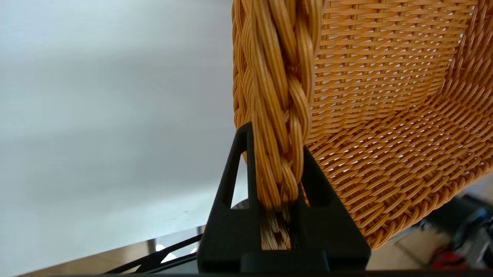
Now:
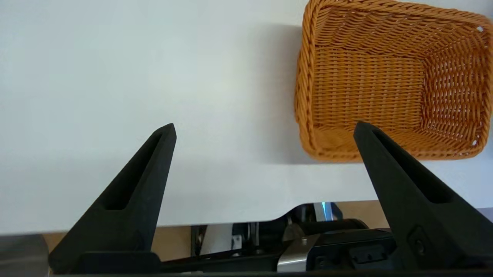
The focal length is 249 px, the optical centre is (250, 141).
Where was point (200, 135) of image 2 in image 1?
[82, 142]
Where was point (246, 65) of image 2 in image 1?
[141, 16]
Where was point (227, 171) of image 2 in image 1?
[139, 182]
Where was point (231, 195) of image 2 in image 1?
[151, 208]
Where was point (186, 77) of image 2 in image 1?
[22, 46]
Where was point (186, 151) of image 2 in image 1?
[63, 168]
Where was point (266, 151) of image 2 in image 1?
[194, 147]
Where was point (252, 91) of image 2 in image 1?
[158, 61]
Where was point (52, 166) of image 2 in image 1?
out of view
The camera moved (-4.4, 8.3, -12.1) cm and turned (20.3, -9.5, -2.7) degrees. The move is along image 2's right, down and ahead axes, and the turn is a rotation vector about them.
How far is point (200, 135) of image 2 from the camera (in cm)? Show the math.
Same point in image 1: (82, 142)
Lens distortion: small
Without the rotation = (82, 142) rotated by (-20.3, 9.5, 2.7) degrees = (127, 223)
Parallax in y = 223 − 135 = 88 px
Pixels from centre = 223 − 141 = 82 px
Depth = (focal length × move down − pixels from centre × move ahead) ÷ parallax = (249 × 8.3 − 82 × (-12.1)) ÷ 88 = (2066.7 − (-992.2)) ÷ 88 = 3058.9 ÷ 88 = 34.8 cm
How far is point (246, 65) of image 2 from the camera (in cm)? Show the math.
Same point in image 1: (141, 16)
Lens distortion: small
Without the rotation = (141, 16) rotated by (-20.3, 9.5, 2.7) degrees = (199, 114)
Parallax in y = 114 − 65 = 49 px
Pixels from centre = 114 − 141 = -27 px
Depth = (focal length × move down − pixels from centre × move ahead) ÷ parallax = (249 × 8.3 − (-27) × (-12.1)) ÷ 49 = (2066.7 − 326.7) ÷ 49 = 1740 ÷ 49 = 35.5 cm
